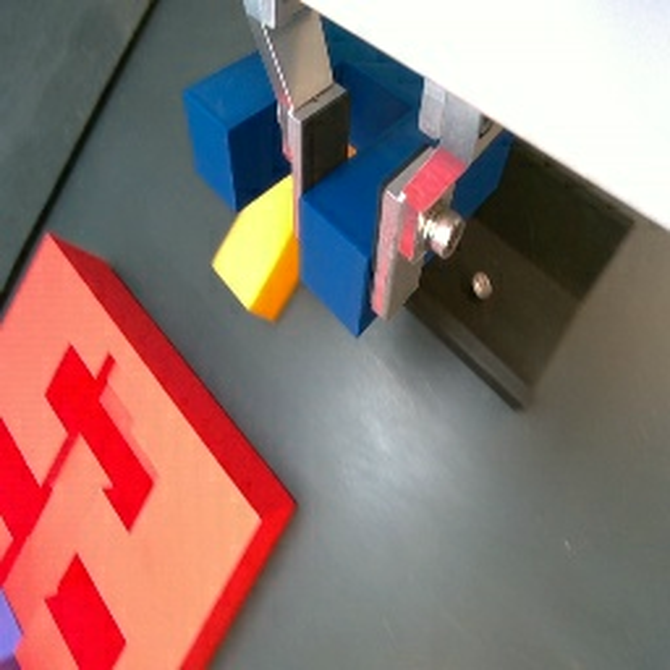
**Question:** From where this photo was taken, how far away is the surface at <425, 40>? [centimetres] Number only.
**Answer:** 7.5

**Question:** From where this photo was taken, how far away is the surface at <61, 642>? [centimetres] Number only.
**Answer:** 25.2

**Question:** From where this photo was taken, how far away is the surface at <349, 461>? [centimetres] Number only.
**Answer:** 26.3

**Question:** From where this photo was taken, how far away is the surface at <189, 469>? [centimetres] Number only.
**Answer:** 23.8

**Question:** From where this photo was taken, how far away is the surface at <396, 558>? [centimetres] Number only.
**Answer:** 24.7

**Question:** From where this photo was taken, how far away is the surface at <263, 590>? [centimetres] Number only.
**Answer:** 27.1

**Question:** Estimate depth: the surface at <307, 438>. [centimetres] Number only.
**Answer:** 27.4

